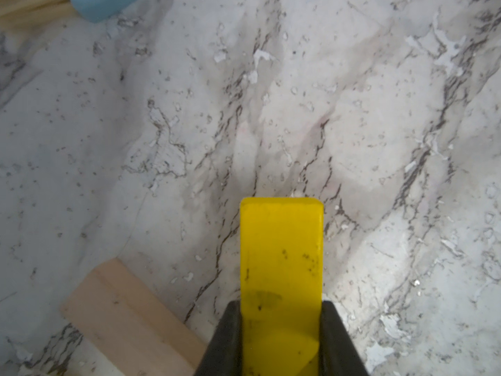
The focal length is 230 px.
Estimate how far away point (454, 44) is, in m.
0.114
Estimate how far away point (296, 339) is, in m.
0.078
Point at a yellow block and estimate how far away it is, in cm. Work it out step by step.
Location: (280, 223)
Opposite edges: (241, 290), (321, 290)
Span in pixels = 321 - 241 = 80 px
Actual span ≈ 2.7 cm
Distance = focal length × actual span / span in pixels = 230 × 2.7 / 80 = 7.8 cm
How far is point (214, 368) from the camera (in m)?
0.062
